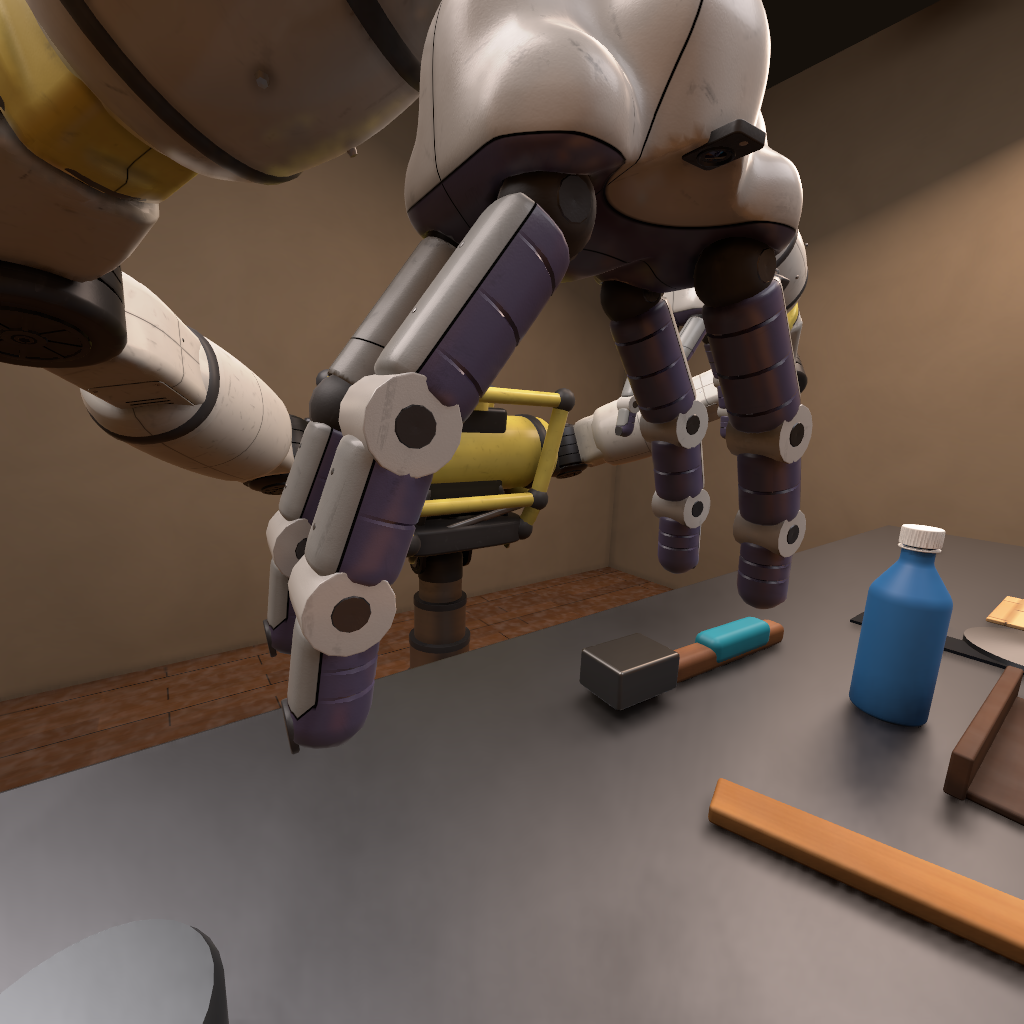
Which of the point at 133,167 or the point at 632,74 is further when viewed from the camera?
the point at 133,167

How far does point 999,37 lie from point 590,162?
114.05 inches

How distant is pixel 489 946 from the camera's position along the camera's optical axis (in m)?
0.237

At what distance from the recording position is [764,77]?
0.486ft

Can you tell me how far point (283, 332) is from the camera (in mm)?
1960

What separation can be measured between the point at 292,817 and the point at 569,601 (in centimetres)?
252.7

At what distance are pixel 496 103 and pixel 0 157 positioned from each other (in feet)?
0.933

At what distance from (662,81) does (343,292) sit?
2248mm

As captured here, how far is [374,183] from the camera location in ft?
6.795

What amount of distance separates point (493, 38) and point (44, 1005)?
0.342 m

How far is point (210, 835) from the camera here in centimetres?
29.3

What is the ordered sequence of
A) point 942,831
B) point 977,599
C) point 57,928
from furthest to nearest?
point 977,599, point 942,831, point 57,928

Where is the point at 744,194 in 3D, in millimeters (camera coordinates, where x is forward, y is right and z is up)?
(169, 83, 113)

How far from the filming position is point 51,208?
0.884 feet

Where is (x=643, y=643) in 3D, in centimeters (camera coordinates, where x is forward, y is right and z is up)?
(46.9, 13.0, -13.0)

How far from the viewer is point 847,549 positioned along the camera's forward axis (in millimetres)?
1088

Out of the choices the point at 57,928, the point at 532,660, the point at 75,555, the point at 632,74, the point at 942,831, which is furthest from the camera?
the point at 75,555

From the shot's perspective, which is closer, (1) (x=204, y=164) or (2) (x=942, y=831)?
(1) (x=204, y=164)

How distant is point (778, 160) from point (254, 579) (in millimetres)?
2282

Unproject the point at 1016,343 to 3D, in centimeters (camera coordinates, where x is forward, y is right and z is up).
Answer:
(176.3, 188.0, 62.8)

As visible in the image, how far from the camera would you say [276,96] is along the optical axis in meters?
0.204

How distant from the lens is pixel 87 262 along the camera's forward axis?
0.312 metres

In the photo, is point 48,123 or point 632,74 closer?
point 632,74
